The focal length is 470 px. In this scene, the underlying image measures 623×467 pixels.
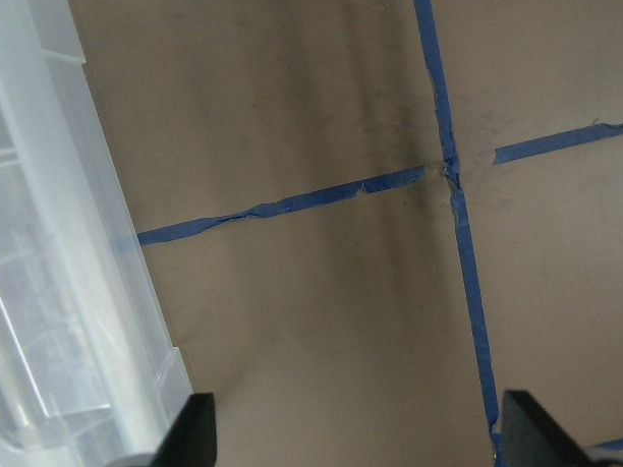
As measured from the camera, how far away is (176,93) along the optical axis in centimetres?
29.2

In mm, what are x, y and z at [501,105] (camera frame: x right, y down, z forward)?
(120, -81, 294)

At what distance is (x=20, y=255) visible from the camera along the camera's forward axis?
25.3 cm

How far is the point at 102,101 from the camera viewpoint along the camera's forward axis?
11.56 inches

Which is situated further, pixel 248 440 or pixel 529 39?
pixel 248 440

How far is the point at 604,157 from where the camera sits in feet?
0.988

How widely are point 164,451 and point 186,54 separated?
0.241 m

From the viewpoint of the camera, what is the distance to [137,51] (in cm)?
28.7

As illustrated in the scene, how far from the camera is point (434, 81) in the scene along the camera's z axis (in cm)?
29.1

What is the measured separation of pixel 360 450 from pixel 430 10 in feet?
1.011

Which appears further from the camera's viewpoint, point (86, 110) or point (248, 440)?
point (248, 440)

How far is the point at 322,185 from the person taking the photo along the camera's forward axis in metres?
0.306

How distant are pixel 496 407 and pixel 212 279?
0.746 feet

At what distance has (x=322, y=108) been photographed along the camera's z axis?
11.60 inches

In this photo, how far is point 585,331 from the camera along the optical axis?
331 millimetres

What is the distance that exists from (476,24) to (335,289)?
19.0 centimetres

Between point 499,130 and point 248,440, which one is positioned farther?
point 248,440

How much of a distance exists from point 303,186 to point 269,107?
0.054m

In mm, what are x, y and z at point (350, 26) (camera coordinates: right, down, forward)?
(24, -125, 283)

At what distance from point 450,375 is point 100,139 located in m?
0.286

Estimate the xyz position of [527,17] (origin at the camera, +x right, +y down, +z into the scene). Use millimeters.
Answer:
(132, -132, 281)
